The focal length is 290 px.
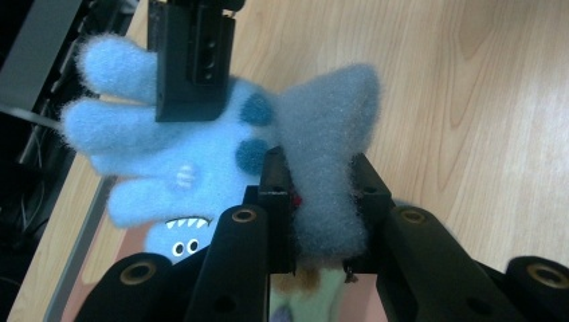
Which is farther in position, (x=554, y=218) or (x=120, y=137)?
(x=554, y=218)

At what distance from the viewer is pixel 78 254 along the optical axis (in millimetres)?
238

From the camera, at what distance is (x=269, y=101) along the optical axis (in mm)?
106

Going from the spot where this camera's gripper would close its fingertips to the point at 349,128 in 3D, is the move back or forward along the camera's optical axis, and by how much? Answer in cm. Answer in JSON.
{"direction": "back", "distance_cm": 1.8}

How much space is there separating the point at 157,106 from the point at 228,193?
0.04 meters

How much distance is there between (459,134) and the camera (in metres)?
0.22

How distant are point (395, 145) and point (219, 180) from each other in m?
0.17

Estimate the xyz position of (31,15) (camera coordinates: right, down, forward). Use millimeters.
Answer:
(-1126, -650, 1291)

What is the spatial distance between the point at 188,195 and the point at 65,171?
173.6 cm

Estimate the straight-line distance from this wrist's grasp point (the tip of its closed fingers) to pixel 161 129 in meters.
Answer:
0.06

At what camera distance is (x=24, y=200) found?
1.49m

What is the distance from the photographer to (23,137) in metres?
1.41

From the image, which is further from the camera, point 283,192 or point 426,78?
point 426,78

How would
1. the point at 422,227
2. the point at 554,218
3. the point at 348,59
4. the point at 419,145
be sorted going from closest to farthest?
the point at 422,227, the point at 554,218, the point at 419,145, the point at 348,59

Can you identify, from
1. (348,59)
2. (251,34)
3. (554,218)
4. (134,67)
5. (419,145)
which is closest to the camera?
(134,67)

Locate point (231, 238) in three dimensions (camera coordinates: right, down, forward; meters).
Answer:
(-0.012, 0.017, 0.064)

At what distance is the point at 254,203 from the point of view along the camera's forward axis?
3.34 inches

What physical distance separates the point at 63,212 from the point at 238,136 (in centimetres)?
42.7

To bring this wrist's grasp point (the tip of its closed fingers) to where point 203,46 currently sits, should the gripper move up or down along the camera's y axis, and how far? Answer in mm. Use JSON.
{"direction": "up", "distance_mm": 45}

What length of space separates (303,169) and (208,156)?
3.5cm

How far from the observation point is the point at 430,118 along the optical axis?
9.03 inches

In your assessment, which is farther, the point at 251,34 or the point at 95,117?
the point at 251,34

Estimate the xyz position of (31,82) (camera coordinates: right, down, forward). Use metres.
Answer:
(-1.150, -0.359, 1.314)

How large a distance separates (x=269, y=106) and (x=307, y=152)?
2.4 cm

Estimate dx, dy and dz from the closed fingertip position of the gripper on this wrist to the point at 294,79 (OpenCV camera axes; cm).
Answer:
(0.1, -9.0, 18.2)

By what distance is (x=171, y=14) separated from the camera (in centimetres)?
8.7

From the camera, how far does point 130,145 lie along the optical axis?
111 millimetres
